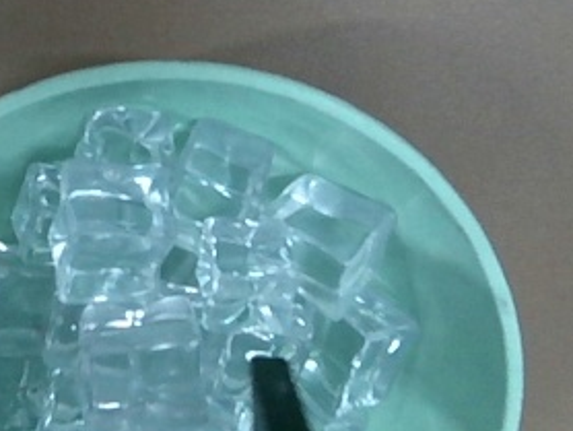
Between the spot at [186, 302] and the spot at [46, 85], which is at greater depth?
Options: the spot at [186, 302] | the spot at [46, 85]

the spot at [186, 302]

